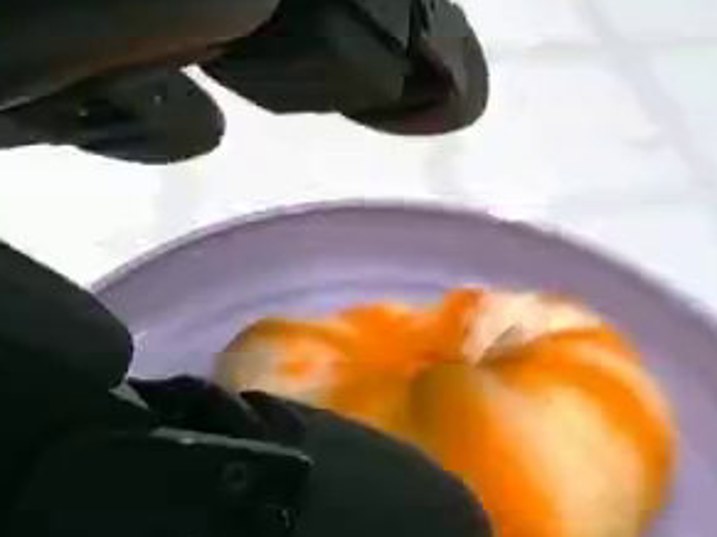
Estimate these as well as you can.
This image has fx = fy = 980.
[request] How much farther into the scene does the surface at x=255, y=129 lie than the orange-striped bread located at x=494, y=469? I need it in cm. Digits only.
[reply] 17.6
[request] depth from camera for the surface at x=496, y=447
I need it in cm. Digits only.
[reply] 17.7
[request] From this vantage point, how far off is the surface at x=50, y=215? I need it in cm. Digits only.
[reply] 31.2
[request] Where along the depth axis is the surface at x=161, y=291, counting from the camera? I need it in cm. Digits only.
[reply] 25.9
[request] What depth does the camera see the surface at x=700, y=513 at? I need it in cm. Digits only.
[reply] 23.2
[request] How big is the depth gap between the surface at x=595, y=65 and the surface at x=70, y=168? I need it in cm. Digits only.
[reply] 6.1
